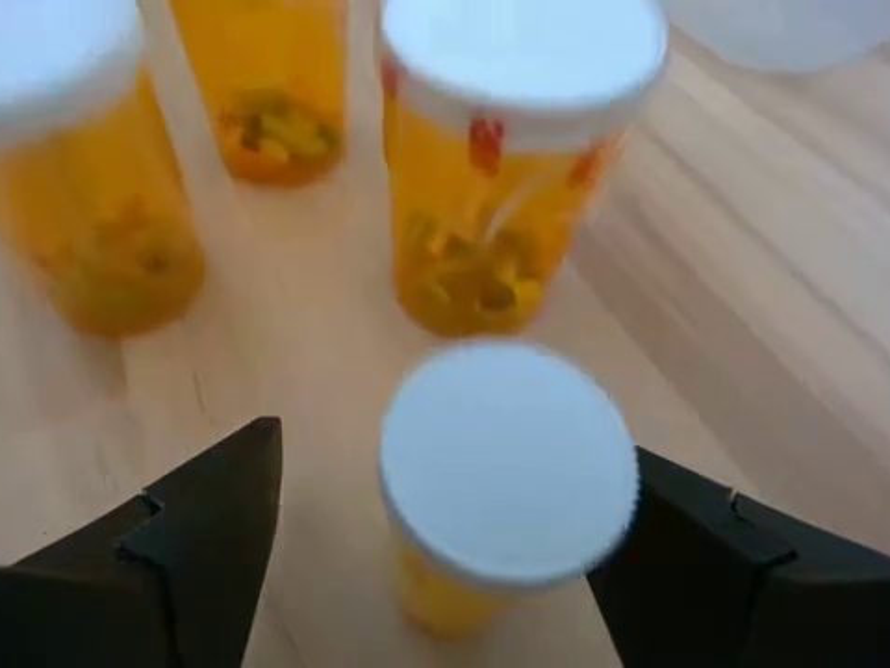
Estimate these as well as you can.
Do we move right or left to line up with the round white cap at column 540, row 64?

right

